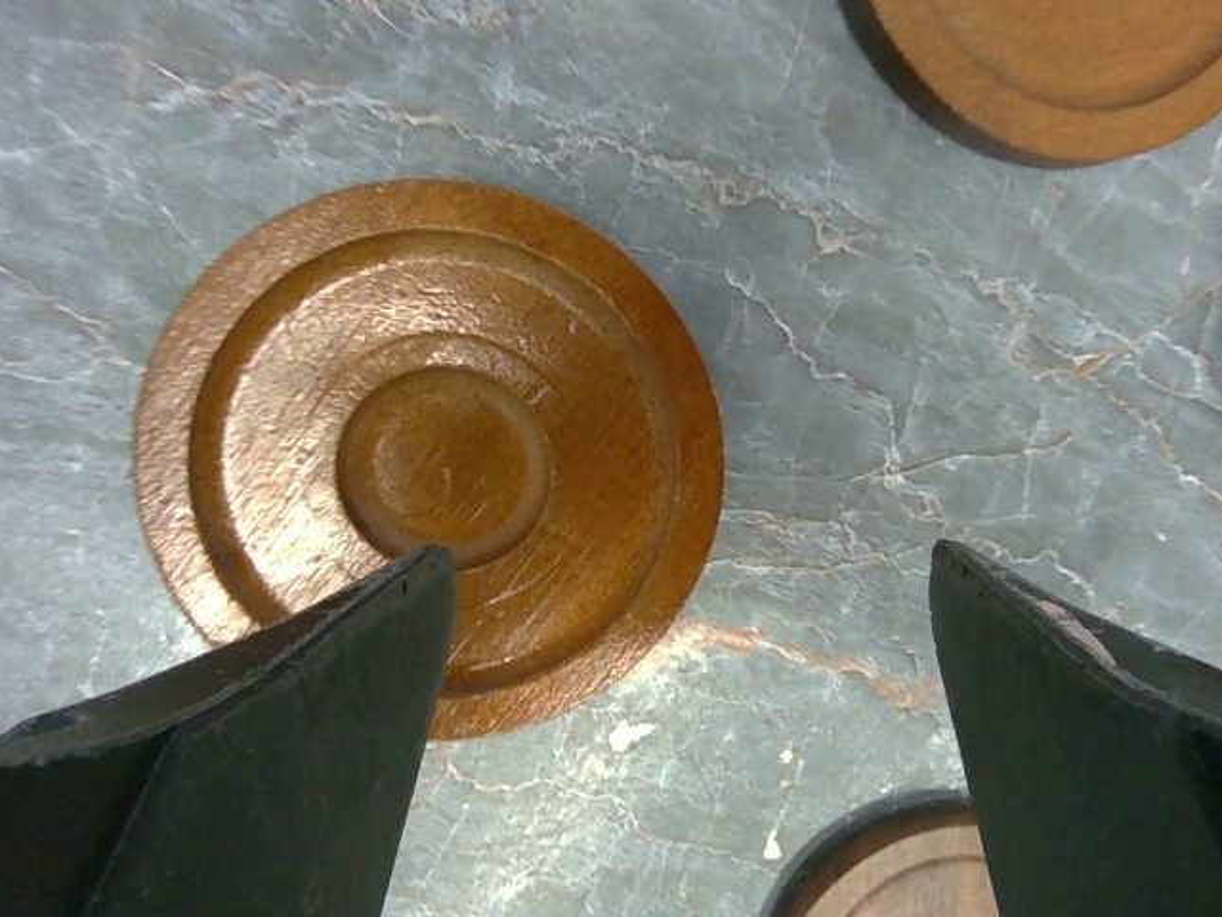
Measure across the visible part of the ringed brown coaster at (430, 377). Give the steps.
Actual size ≈ 11.2 cm
Edges: (165, 330), (704, 562)
Size in pixels = √((704 − 165)² + (562 − 330)²) = 587 px
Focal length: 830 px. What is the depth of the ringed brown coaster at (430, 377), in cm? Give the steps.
Distance from the camera = focal length × actual size / size in pixels = 830 × 11.2 / 587 = 15.8 cm
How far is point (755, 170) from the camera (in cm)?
17.0
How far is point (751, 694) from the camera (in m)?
0.190
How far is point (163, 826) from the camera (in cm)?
6.8
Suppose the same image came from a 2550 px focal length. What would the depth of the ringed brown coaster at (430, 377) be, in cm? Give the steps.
Distance from the camera = focal length × actual size / size in pixels = 2550 × 11.2 / 587 = 48.7 cm
